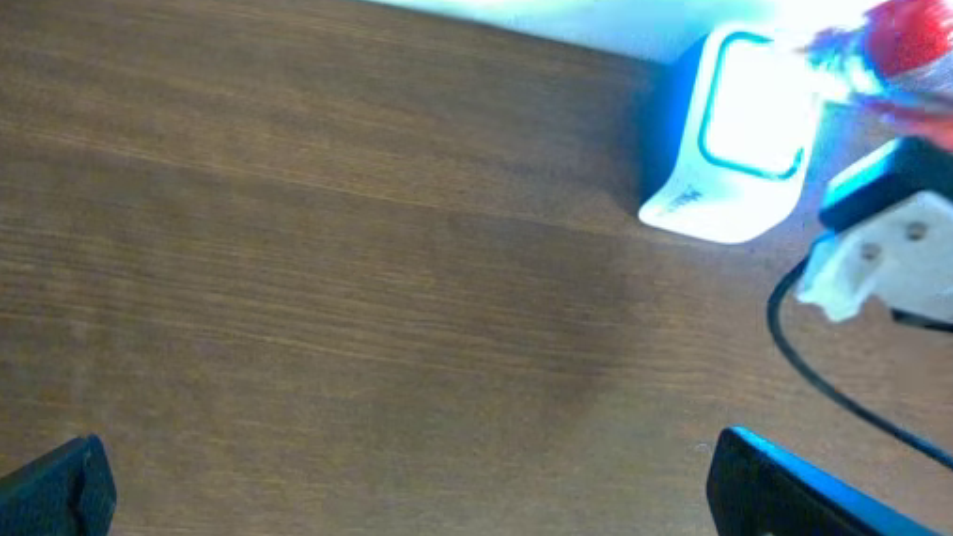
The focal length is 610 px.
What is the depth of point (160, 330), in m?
0.36
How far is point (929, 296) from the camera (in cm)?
24.5
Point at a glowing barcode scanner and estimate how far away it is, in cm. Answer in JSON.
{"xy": [728, 140], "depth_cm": 38.3}
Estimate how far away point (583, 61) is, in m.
0.46
